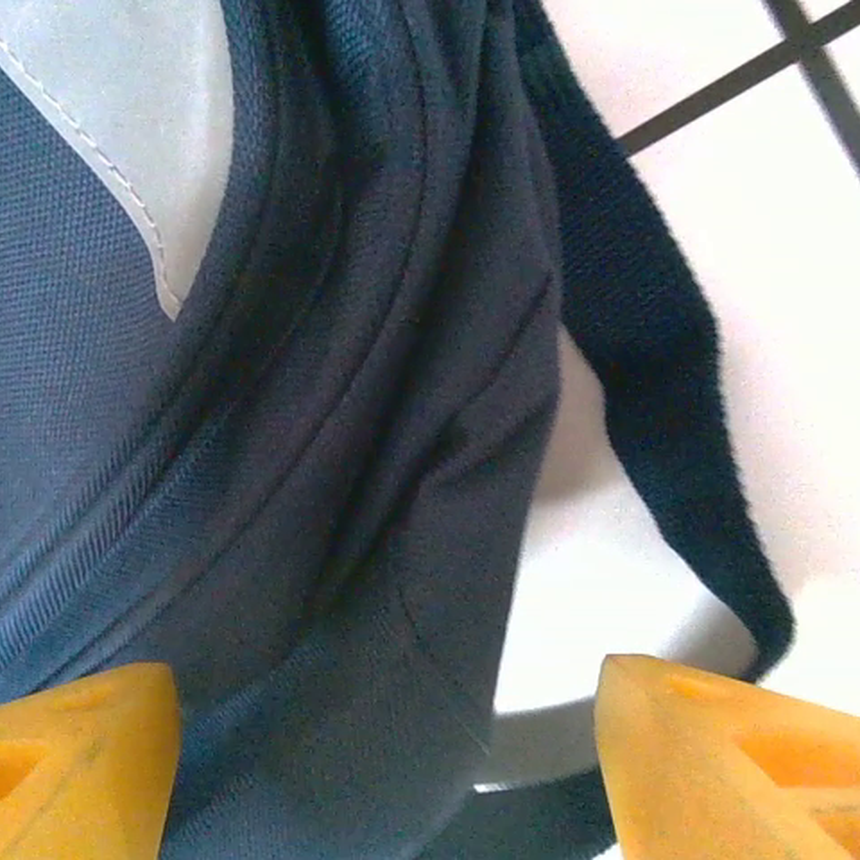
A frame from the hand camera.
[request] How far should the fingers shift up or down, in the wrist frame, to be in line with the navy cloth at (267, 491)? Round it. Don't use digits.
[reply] up three centimetres
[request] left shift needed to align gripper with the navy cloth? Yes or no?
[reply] yes
